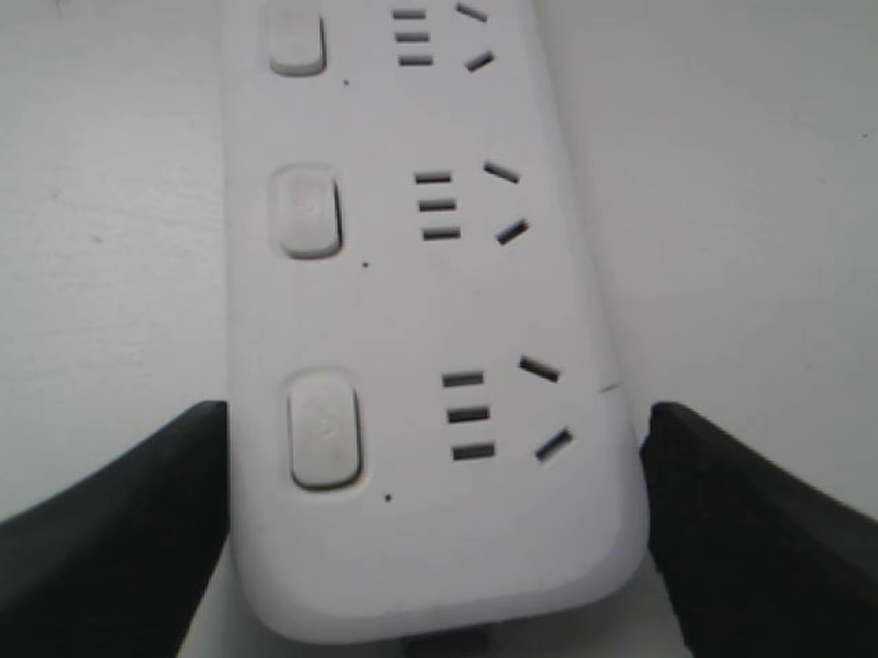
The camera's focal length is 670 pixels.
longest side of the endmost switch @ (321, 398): 1.9 cm
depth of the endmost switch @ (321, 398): 11.4 cm
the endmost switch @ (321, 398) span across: 1.1 cm
